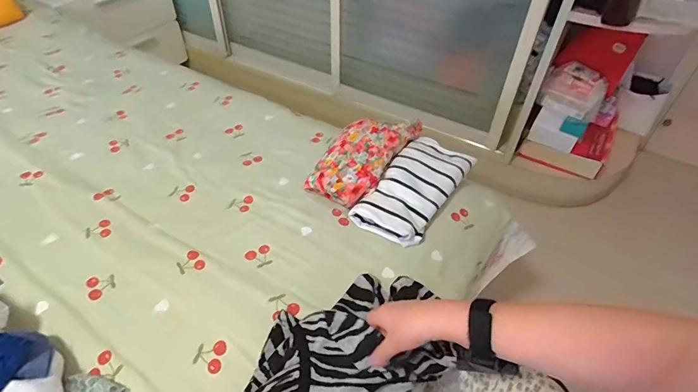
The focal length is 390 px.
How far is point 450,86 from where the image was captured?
1.575 m

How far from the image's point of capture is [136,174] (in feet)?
2.777

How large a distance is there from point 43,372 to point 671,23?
1.689m

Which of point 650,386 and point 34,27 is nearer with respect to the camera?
point 650,386

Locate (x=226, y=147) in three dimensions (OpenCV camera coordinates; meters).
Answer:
(-0.289, -0.114, 0.929)

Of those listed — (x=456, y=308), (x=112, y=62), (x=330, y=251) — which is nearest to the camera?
(x=456, y=308)

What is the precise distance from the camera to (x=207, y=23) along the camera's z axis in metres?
1.974

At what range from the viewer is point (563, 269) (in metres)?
1.273

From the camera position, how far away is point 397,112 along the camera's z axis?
1.748 metres

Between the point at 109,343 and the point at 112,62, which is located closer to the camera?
the point at 109,343

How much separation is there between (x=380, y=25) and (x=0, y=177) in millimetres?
1302

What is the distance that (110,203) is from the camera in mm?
778

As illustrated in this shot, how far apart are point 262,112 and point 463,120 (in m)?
0.944

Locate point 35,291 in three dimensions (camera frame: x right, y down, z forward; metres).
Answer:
(-0.503, 0.154, 0.631)

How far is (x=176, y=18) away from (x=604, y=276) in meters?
2.253

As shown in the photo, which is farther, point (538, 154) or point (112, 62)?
point (538, 154)

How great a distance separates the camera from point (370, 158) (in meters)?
0.793

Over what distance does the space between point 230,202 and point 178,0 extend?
166.6 cm

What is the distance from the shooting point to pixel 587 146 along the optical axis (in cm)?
148.5

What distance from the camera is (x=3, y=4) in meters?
1.437

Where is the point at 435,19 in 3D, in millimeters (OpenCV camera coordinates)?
(317, -650, 1447)

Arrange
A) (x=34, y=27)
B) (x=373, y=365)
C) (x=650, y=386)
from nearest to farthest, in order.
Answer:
1. (x=650, y=386)
2. (x=373, y=365)
3. (x=34, y=27)

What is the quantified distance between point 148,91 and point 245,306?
755mm
